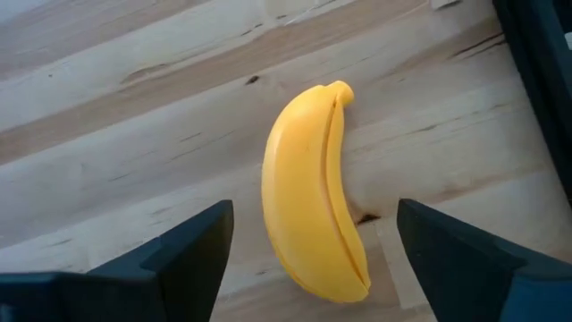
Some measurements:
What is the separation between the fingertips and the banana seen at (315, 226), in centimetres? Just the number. 1.6
